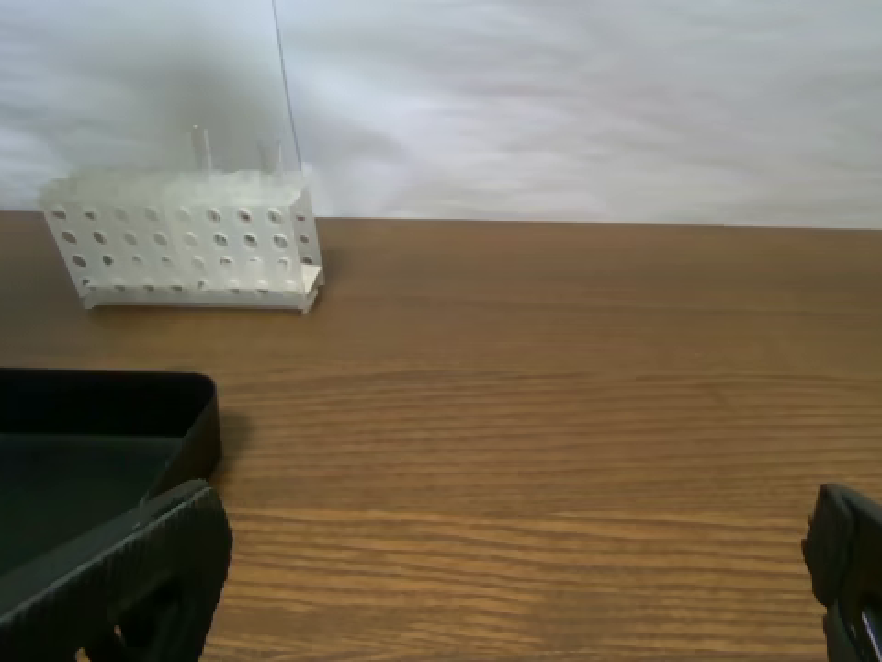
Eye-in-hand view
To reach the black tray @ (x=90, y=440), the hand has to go left.
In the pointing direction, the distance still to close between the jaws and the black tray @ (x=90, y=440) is seventeen centimetres.
